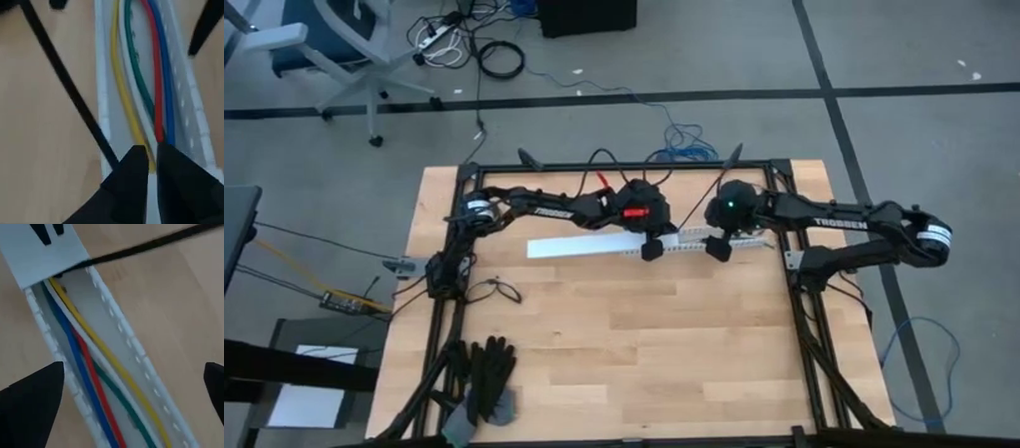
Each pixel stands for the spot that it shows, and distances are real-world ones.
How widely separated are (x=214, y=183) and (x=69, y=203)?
0.397 ft

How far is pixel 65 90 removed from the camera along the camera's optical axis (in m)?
0.225

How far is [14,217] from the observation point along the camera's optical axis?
17.6cm

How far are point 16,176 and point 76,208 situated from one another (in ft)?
0.136

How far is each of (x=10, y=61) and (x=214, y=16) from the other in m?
0.160

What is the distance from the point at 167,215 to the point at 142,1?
0.731 ft

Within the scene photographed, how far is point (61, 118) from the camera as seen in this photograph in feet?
0.697

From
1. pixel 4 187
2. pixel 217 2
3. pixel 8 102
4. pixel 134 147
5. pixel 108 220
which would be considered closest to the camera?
pixel 108 220

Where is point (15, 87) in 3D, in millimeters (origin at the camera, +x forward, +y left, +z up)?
(230, 69, 18)

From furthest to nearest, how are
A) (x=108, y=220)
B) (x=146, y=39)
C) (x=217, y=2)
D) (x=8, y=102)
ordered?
(x=146, y=39) → (x=8, y=102) → (x=217, y=2) → (x=108, y=220)

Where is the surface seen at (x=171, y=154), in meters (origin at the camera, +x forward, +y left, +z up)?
(0.093, -0.018, -0.012)

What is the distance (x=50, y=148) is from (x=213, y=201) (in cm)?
14.7

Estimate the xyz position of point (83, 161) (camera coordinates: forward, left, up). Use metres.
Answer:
(0.194, 0.017, -0.030)

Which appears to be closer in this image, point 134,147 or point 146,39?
point 134,147

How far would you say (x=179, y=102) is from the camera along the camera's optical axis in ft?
0.668

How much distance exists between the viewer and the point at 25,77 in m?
0.234

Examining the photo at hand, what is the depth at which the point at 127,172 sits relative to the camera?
0.264 ft

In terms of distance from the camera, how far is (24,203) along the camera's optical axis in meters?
0.181

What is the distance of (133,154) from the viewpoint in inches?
3.69

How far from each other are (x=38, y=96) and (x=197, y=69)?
0.383 ft

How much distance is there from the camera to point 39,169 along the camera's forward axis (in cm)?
19.2

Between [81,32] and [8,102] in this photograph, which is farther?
[81,32]

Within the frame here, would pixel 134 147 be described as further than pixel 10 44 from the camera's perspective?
No
